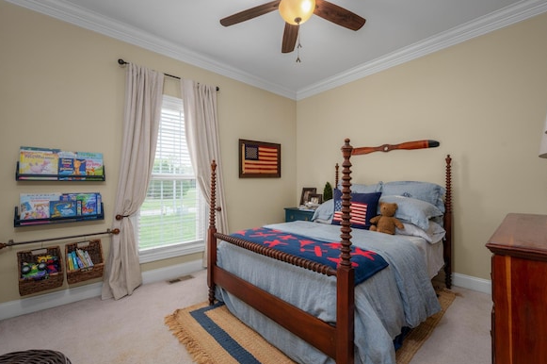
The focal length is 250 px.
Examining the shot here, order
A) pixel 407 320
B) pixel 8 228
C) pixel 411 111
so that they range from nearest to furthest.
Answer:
pixel 407 320 → pixel 8 228 → pixel 411 111

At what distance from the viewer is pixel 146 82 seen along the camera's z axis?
9.50ft

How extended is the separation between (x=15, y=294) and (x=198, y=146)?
2202mm

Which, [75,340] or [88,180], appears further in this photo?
[88,180]

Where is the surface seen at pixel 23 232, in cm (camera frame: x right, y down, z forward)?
(-221, 45, 225)

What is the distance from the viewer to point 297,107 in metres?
4.65

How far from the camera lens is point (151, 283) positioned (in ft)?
9.60

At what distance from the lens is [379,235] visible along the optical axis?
2.28 metres

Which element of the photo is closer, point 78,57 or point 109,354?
point 109,354

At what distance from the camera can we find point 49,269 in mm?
2291

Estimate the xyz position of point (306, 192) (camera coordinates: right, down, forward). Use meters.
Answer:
(0.56, 0.18, 4.26)

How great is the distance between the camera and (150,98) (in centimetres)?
291

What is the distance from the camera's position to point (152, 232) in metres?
3.02

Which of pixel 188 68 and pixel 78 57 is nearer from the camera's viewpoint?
pixel 78 57

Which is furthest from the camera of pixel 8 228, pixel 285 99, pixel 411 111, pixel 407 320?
pixel 285 99

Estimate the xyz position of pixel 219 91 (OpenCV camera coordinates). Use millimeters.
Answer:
(-753, -1280, 3603)

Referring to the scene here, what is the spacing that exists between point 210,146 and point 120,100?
43.8 inches

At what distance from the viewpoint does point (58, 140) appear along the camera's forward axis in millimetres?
2428

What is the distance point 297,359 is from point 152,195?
237cm

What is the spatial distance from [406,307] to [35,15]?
3.90 m

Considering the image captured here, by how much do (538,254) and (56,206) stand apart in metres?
3.23

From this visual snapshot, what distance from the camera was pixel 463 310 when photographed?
7.40 ft

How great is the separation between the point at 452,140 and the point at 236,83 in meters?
2.91
